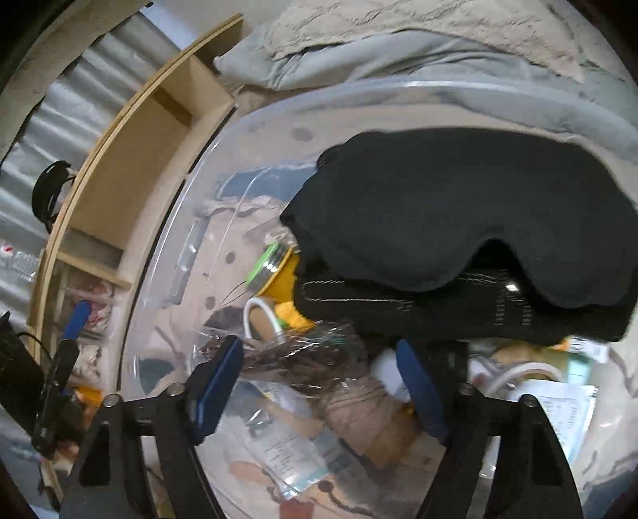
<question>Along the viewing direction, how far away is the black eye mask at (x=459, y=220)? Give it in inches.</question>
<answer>4.2 in</answer>
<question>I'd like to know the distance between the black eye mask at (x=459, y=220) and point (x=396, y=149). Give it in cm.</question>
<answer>5.6 cm</answer>
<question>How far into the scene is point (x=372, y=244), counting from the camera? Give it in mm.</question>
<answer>126 mm</answer>
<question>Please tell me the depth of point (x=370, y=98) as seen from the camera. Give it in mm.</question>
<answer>129 mm</answer>
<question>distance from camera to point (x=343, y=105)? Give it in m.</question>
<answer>0.142 m</answer>
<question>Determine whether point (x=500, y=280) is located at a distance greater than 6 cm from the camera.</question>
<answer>yep</answer>
